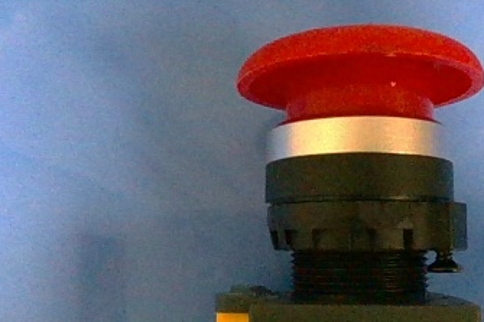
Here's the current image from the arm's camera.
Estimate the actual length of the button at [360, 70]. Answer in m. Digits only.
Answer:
0.036
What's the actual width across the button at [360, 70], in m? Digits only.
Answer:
0.012
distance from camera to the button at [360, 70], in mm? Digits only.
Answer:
82
